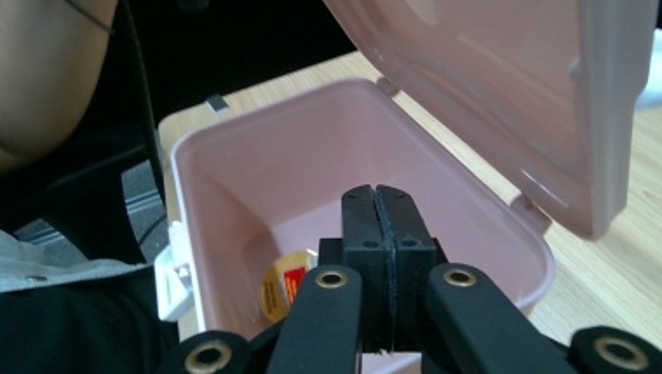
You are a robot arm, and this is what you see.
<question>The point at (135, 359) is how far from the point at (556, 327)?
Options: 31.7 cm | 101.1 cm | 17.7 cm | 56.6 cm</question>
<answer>31.7 cm</answer>
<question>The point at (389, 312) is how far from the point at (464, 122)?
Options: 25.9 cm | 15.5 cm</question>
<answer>15.5 cm</answer>
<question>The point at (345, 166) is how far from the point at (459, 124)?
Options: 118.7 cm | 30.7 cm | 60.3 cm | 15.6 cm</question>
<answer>15.6 cm</answer>
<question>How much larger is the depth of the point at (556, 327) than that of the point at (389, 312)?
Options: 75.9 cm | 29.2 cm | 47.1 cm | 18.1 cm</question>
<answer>18.1 cm</answer>
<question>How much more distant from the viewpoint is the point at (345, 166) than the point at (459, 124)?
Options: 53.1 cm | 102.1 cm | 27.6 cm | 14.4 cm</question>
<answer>14.4 cm</answer>
